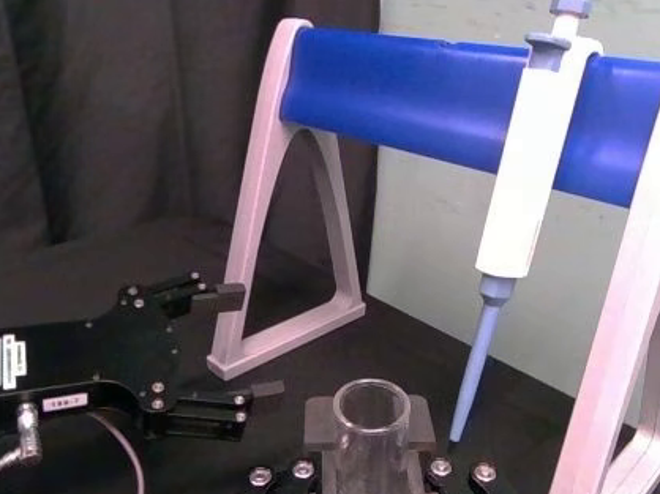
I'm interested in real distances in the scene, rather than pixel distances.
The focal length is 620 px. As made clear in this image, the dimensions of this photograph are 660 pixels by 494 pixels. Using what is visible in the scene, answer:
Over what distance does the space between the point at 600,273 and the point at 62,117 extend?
679mm

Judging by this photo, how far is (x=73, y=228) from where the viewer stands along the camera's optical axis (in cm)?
77.7

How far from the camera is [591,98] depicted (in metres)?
0.30

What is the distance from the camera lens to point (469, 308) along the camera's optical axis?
3.133ft

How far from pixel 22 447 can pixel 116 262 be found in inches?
17.33

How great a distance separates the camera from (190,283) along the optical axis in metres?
0.39

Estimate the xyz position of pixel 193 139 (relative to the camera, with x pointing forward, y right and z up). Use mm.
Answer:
(818, -182, 143)

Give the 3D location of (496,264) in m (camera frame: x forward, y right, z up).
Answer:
(0.312, 0.083, -0.008)

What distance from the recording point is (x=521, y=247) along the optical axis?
307 millimetres

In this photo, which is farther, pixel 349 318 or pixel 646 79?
pixel 349 318

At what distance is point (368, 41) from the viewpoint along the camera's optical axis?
1.317ft

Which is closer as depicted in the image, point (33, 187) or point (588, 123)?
point (588, 123)

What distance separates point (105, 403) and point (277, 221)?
0.62 metres

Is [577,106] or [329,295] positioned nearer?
[577,106]

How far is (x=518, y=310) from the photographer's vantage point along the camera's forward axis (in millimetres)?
890

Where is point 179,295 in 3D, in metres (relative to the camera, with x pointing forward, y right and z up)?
(0.378, -0.092, -0.029)

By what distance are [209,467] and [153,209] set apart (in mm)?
477

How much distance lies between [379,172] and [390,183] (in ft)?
0.09

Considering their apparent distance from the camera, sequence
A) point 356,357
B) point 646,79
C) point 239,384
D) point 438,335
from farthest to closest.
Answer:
point 438,335 → point 356,357 → point 239,384 → point 646,79

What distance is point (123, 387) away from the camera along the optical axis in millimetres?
319

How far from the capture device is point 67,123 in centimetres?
72.1

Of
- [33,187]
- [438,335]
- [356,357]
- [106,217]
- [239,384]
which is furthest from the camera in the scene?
[106,217]

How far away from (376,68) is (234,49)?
1.478 feet
